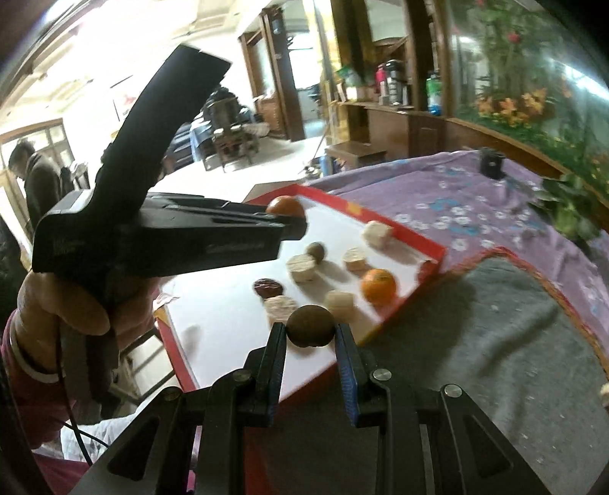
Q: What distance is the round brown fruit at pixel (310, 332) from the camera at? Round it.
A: 11 cm.
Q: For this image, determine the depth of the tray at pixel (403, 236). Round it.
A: 25 cm.
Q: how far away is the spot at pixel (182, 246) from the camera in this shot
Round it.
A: 8 cm.
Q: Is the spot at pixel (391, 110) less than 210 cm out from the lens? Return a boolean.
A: True
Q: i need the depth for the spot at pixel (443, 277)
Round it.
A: 21 cm.
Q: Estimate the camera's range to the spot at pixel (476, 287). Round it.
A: 19 cm.
